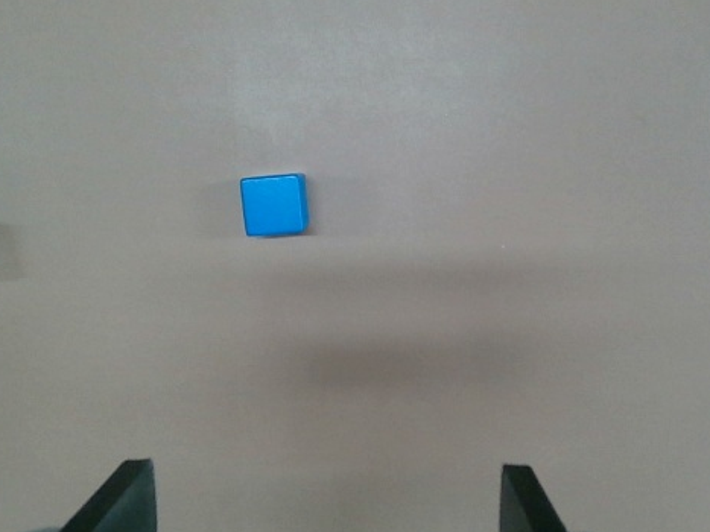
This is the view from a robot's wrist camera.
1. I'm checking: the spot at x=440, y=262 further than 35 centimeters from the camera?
Yes
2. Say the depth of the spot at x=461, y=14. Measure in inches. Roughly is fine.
I'd estimate 20 inches.
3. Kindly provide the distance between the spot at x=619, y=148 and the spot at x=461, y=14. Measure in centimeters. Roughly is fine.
About 19 centimeters.
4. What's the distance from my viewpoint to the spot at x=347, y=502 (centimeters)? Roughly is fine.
Maybe 60 centimeters.
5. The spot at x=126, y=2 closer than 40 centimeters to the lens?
No
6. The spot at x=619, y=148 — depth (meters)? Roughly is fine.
0.53 meters, roughly.
